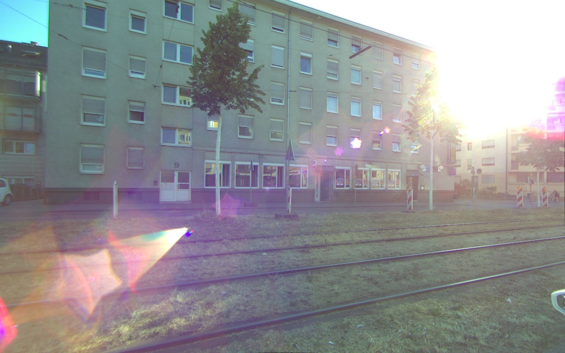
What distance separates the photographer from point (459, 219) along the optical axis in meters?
12.1

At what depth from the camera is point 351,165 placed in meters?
25.4

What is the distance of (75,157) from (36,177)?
15.8m

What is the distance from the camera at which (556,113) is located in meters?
42.5

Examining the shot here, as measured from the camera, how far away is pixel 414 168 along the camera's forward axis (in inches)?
1139

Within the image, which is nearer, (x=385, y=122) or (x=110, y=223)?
(x=110, y=223)

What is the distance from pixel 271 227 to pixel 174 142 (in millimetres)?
12782

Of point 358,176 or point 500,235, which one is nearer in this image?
point 500,235

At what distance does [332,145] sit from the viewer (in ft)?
80.3

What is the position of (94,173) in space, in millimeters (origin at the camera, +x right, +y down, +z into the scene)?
(-11120, -270, 16918)

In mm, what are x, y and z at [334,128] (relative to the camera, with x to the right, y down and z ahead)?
(4258, -4151, 24691)

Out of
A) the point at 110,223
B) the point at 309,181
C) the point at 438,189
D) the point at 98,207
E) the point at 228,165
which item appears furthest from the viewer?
the point at 438,189

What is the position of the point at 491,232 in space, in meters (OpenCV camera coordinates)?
(6.37, 1.59, 8.92)

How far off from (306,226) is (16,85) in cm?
3108

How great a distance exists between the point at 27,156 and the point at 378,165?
32662 millimetres

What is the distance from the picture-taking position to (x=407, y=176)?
29959mm

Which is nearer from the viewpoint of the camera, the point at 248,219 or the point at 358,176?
the point at 248,219

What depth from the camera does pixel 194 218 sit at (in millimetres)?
9356

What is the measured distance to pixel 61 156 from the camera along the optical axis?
639 inches

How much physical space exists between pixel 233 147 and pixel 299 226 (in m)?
12.6

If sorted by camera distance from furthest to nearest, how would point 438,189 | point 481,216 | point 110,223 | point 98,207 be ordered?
point 438,189, point 98,207, point 481,216, point 110,223

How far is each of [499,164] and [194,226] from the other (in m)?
53.0

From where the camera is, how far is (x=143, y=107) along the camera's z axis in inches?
713
